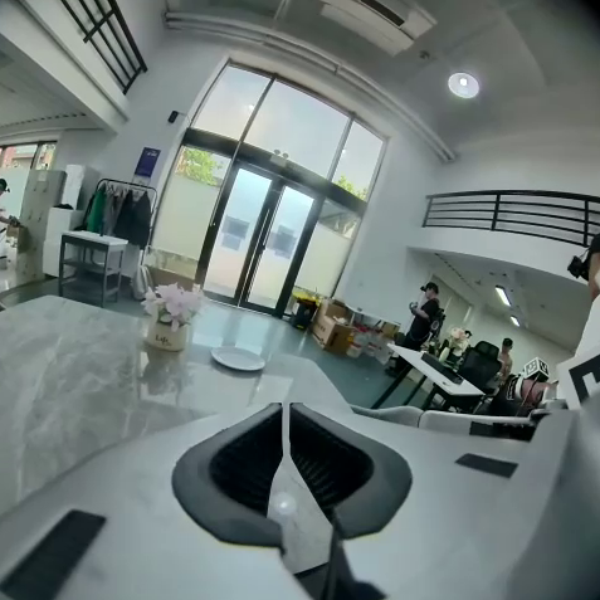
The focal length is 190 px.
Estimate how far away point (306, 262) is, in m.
3.416
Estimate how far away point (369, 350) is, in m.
3.223
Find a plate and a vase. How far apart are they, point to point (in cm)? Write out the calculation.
Plate: at (239, 360), depth ≈ 58.7 cm
Vase: at (165, 320), depth ≈ 44.3 cm
Offset in the image plane ≈ 21.2 cm
Depth offset = 58.7 - 44.3 = 14.4 cm
Total distance = sqrt(offset in the image plane^2 + depth offset^2) = sqrt(21.2^2 + 14.4^2) = 25.6 cm
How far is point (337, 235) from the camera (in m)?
3.421
